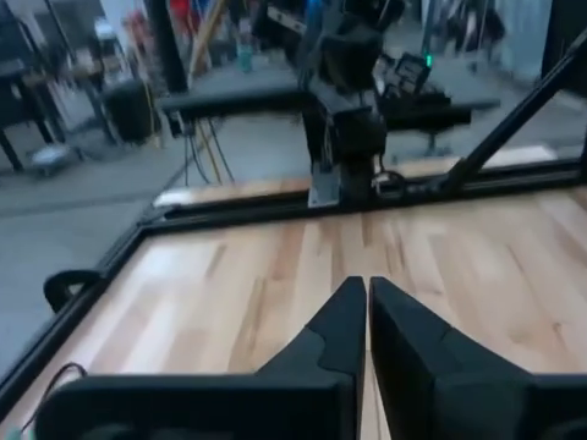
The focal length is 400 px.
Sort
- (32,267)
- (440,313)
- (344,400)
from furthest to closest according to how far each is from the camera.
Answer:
1. (32,267)
2. (440,313)
3. (344,400)

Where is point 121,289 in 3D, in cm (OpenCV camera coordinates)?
(-23.9, 9.7, 57.5)

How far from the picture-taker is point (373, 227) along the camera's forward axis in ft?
1.942

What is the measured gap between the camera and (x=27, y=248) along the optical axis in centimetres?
251.0

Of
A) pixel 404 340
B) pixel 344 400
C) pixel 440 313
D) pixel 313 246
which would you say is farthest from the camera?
pixel 313 246

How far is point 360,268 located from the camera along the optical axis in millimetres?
517

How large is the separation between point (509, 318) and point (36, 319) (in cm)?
205.8

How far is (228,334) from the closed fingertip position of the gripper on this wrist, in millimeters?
387

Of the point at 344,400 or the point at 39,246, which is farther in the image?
the point at 39,246

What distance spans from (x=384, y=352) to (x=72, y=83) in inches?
174.73

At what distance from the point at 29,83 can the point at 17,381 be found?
4130 millimetres

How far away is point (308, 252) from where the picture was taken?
0.571 metres

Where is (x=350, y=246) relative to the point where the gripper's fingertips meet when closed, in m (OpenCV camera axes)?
(0.062, 0.018, 0.455)

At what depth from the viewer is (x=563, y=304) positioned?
40.4 centimetres

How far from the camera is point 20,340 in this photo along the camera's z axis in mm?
1780

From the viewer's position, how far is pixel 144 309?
1.740ft

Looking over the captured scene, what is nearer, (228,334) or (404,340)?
(404,340)

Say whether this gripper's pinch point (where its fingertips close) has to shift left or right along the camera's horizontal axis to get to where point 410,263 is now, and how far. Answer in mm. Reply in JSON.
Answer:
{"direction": "right", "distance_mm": 134}

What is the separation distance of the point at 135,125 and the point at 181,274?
3.493 meters

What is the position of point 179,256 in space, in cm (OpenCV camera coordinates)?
(-17.2, 5.5, 62.1)

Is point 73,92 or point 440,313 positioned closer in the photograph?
point 440,313

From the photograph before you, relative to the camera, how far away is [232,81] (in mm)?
930

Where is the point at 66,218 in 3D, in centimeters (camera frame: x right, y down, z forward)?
(-151.8, -1.1, 279.8)

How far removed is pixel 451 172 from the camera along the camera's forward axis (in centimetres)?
59.6

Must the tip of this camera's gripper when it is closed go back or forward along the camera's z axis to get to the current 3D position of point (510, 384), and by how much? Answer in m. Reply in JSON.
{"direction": "back", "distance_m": 0.073}

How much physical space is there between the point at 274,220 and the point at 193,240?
133mm

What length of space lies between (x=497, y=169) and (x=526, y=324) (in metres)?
0.320
